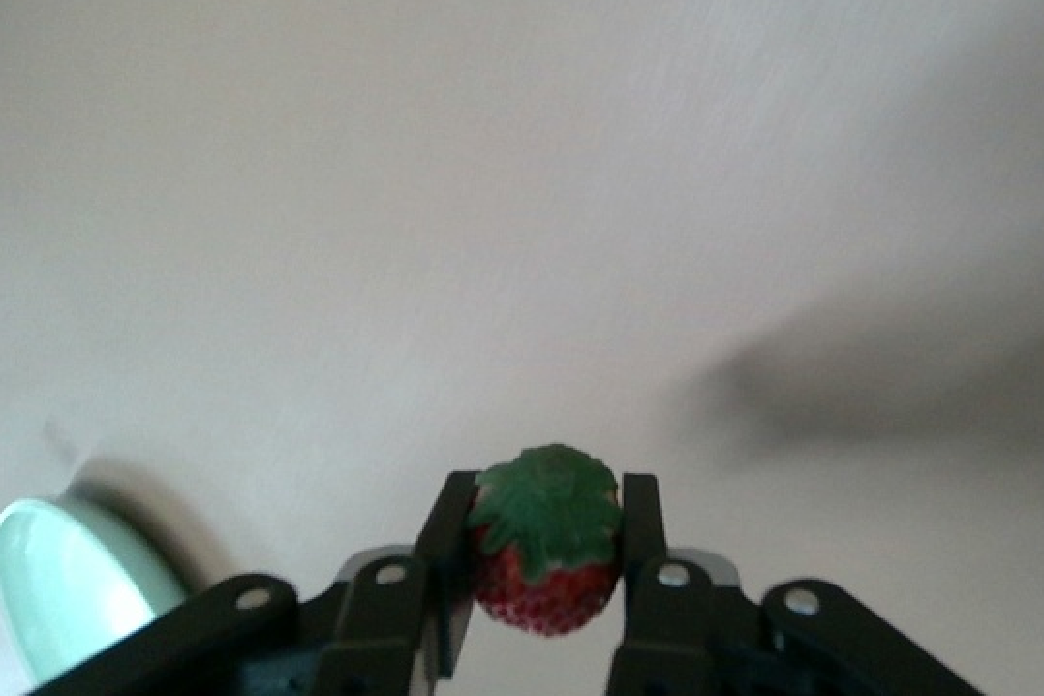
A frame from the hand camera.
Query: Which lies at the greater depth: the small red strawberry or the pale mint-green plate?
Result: That's the pale mint-green plate.
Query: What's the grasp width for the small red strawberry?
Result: Approximately 2.5 cm.
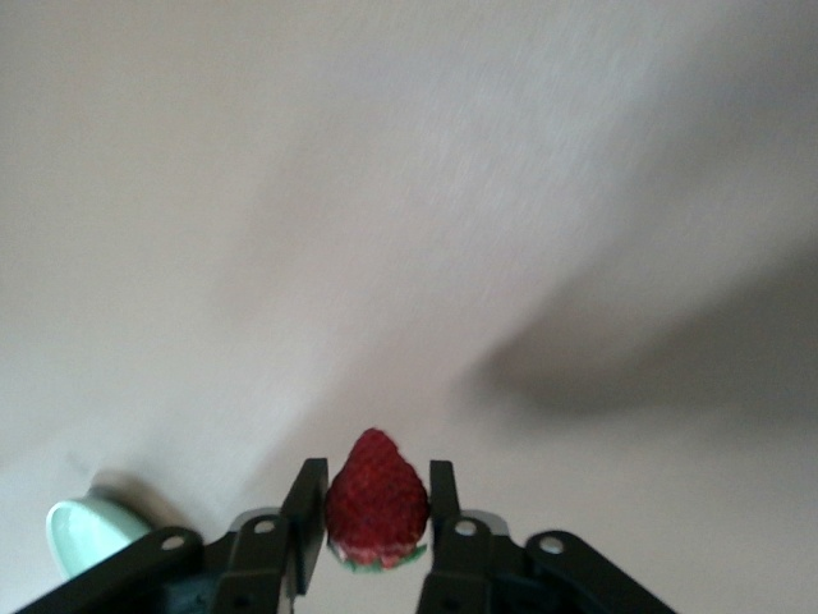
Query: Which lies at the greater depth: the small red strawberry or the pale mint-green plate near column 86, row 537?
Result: That's the pale mint-green plate.
